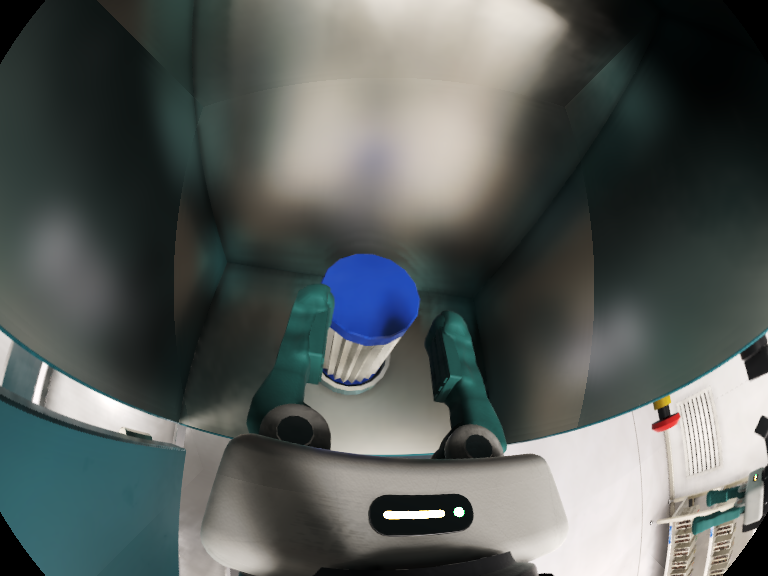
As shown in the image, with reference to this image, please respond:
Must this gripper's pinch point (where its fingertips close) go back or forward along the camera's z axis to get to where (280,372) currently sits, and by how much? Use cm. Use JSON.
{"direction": "back", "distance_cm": 4.9}

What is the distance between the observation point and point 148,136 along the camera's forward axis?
103mm

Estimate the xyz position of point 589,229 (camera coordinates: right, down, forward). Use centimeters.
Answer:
(16.9, -4.8, 17.1)

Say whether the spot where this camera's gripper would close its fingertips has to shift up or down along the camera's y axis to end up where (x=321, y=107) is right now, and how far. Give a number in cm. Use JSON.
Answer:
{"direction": "up", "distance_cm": 14.3}

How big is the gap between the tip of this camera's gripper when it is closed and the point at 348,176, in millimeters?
141

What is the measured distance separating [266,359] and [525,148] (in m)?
0.307

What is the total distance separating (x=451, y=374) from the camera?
0.090 meters

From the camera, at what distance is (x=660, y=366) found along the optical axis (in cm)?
9.6

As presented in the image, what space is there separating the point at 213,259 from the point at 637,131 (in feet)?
1.359

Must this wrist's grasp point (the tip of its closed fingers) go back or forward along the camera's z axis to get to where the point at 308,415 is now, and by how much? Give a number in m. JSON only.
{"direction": "back", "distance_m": 0.061}

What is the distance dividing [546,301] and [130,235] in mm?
331

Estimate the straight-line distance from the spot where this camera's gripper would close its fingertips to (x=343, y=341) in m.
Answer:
0.057

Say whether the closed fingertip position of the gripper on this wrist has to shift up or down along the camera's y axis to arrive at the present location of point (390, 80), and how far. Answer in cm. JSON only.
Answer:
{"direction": "up", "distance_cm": 15.4}

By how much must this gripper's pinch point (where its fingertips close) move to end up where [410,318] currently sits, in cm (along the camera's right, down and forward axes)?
(1.7, 0.5, 4.4)

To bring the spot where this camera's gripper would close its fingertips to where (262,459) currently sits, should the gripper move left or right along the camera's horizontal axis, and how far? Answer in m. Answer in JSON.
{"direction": "left", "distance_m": 0.020}

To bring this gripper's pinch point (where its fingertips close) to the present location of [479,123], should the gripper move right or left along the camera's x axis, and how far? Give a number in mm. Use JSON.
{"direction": "right", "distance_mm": 72}

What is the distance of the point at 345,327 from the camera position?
152 millimetres

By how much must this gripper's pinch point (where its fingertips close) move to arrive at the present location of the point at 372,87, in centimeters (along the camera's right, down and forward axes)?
(-0.7, -15.1, 2.5)

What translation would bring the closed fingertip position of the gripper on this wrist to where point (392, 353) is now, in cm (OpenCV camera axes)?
(1.0, 5.7, 16.2)

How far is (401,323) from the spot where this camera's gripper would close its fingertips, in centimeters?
4.2
